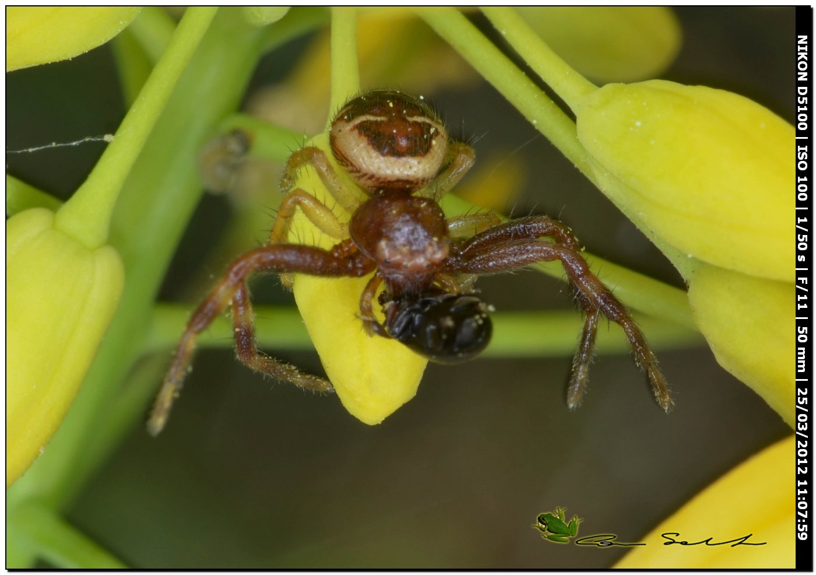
Operator: Straight-line distance, the yellow flower bud near (344, 330) to the green plant stem near (153, 232)?
Robot: 0.3 inches.
Operator: Guess how far the thin green stem near (130, 139) is from the lens.
Robot: 1.1 inches.
